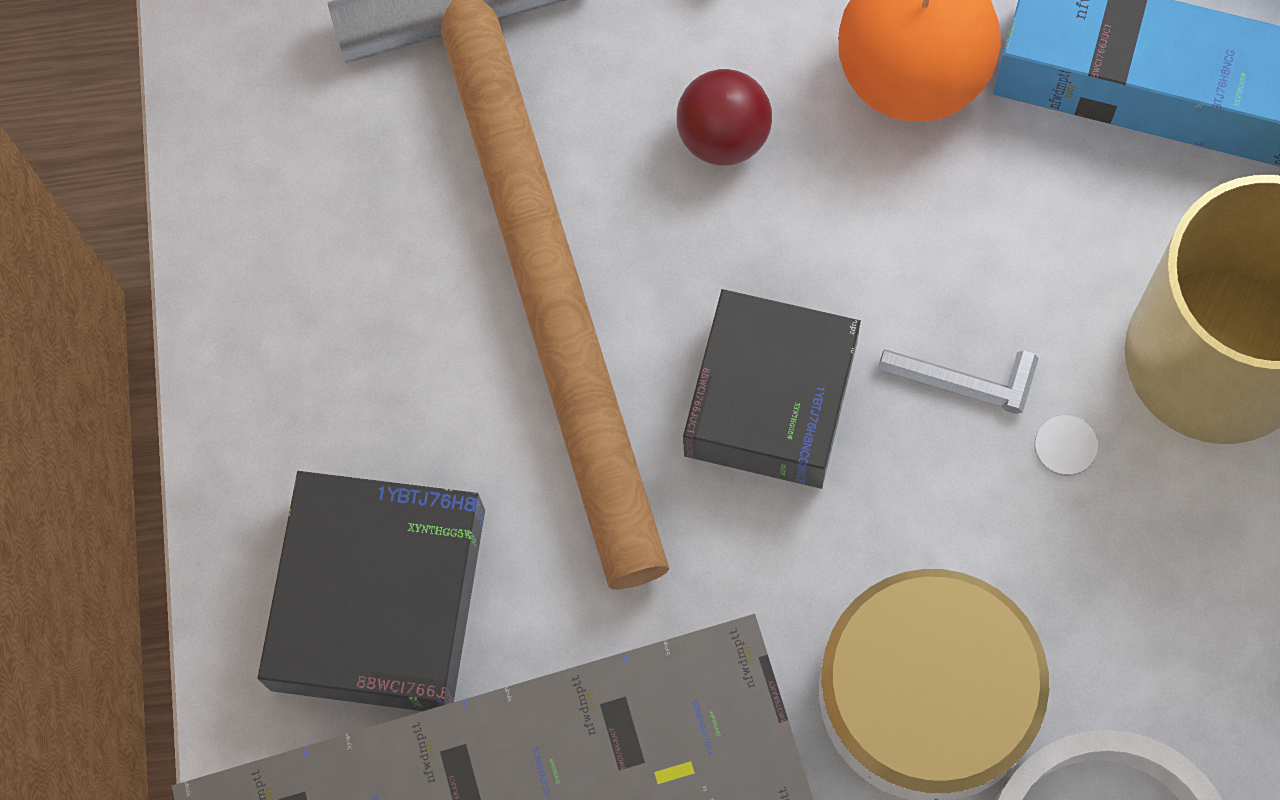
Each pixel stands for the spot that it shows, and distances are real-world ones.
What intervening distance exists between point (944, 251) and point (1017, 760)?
21.8cm

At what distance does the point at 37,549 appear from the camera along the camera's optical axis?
5.141ft

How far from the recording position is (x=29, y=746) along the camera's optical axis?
149.0 cm

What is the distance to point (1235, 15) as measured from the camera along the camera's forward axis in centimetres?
89.6

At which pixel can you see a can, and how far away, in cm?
[933,685], 82.0 cm

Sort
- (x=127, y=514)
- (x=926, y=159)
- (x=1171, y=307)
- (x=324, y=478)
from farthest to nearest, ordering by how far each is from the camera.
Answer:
1. (x=127, y=514)
2. (x=926, y=159)
3. (x=324, y=478)
4. (x=1171, y=307)

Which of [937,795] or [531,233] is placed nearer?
[937,795]

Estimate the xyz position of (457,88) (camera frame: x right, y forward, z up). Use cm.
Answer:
(-7.8, 94.1, 13.3)

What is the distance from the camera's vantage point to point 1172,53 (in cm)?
89.1

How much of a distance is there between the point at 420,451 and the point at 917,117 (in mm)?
244

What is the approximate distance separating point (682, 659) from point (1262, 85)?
329 millimetres

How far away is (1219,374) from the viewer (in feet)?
2.662

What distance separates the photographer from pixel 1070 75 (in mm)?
894

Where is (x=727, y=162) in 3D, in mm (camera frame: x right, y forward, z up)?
(36, 906, 98)

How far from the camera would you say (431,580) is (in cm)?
84.7

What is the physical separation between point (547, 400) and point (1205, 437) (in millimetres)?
264

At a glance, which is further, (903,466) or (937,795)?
(903,466)

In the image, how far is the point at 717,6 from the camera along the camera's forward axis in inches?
37.35
